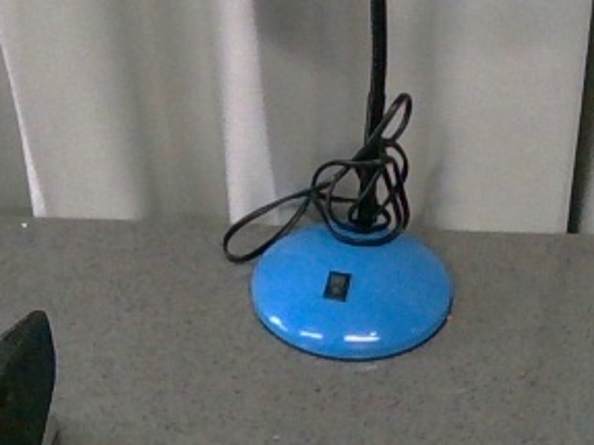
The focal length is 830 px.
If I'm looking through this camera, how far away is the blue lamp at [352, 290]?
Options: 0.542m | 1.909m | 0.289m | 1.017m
0.542m
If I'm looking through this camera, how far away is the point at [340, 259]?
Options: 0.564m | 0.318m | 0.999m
0.564m
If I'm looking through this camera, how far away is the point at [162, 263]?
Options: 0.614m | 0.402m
0.614m
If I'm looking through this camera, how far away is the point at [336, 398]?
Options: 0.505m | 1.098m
0.505m
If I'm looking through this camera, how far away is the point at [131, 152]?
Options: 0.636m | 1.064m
0.636m
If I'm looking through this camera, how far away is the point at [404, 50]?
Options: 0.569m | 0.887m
0.569m
